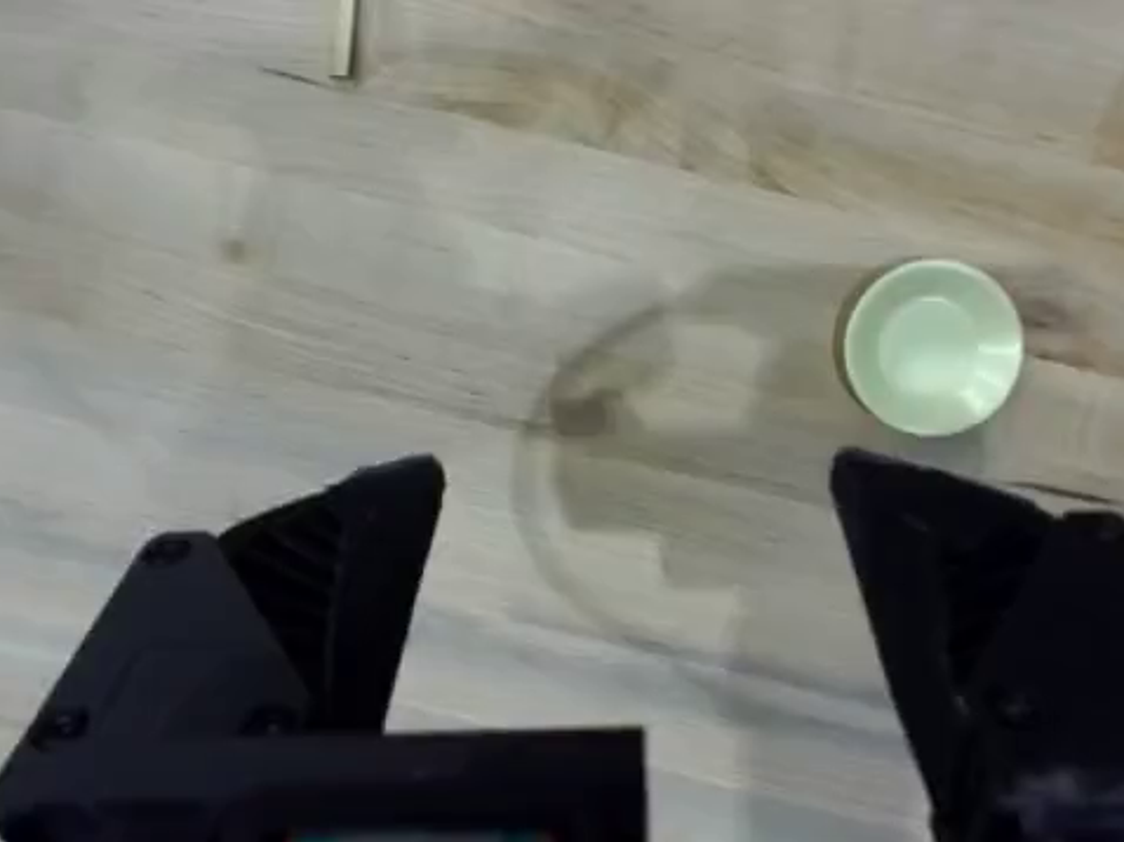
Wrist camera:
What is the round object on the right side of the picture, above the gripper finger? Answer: A small pale green dish
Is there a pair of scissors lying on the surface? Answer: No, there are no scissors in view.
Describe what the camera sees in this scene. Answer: A light, wood-grained surface fills the view, with a small pale green round dish resting on it and a thin strip poking in at the top edge. Two black gripper fingers reach in from the lower left and lower right, and soft shadows fall across the wood.
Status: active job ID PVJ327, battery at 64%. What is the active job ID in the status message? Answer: The active job ID is PVJ327.
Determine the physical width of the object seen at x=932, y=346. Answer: 84 mm
